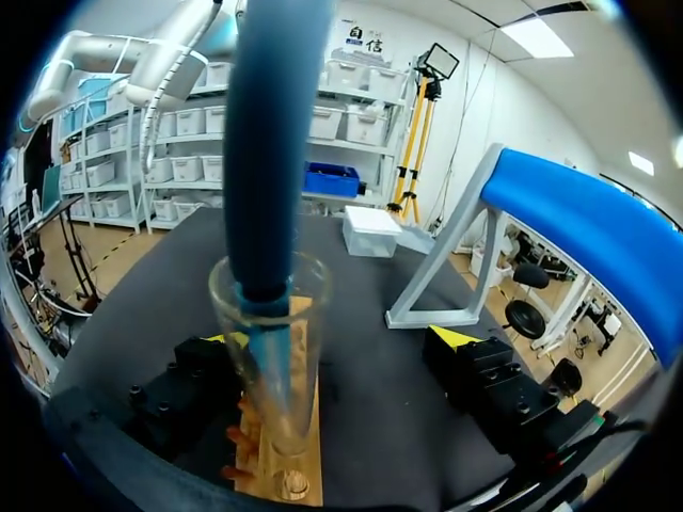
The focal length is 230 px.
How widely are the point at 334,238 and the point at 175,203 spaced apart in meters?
1.96

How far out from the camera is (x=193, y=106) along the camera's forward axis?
153.8 cm

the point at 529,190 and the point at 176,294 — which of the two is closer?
the point at 529,190

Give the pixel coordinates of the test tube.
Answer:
(274, 364)

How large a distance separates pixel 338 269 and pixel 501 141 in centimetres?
291.6

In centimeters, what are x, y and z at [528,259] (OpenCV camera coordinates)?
(243.0, 13.7, 226.9)

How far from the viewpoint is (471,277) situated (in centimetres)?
200.4

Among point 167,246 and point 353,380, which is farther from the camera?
point 167,246

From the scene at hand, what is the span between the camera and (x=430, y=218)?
97.83 inches

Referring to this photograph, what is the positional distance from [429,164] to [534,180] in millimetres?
2320

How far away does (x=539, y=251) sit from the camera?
2.11m

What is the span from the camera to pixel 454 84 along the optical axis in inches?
68.76

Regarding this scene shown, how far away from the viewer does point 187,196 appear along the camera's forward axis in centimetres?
179.1

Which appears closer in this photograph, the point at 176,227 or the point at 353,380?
the point at 353,380

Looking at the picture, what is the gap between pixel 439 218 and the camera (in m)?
2.44

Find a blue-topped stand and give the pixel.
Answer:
(576, 213)

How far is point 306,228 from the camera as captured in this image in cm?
55.0

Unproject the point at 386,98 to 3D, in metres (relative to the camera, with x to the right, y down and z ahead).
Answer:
(0.301, -1.121, 1.383)

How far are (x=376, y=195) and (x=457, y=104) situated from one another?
1.48 meters
